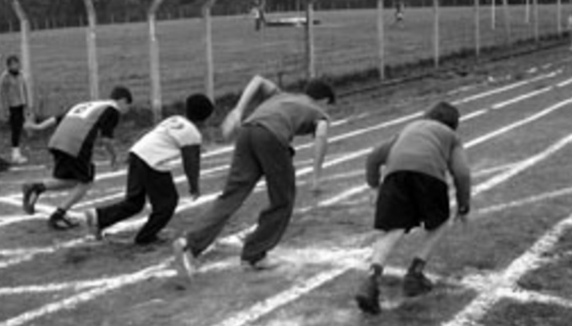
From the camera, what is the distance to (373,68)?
2230 centimetres

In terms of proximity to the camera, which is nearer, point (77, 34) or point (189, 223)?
point (189, 223)

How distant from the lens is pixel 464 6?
2666 inches

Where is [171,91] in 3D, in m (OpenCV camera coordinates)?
(-2.75, -1.71, 20.05)

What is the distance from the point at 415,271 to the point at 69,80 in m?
20.2

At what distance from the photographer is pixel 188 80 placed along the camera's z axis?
893 inches

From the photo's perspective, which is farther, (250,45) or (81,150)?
(250,45)

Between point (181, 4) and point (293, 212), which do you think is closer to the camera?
point (293, 212)

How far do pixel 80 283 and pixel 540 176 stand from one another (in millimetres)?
5522

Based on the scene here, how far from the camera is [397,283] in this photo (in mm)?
6246

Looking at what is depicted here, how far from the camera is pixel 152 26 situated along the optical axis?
14555mm

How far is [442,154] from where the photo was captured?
19.0 feet

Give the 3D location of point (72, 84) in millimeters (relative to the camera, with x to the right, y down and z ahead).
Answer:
(-5882, -2147, 23014)

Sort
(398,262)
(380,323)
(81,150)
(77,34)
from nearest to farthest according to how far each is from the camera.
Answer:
(380,323) → (398,262) → (81,150) → (77,34)

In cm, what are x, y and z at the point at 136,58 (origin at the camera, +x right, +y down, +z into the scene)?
(-574, -402, 3216)

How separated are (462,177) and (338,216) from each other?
2.62m

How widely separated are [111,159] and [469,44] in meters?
25.0

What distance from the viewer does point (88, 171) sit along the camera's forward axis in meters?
8.24

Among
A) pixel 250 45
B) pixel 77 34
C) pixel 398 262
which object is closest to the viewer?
pixel 398 262

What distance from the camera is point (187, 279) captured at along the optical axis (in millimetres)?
6263

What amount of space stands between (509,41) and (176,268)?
88.0 feet

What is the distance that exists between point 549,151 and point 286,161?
588 cm

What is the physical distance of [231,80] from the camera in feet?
73.2
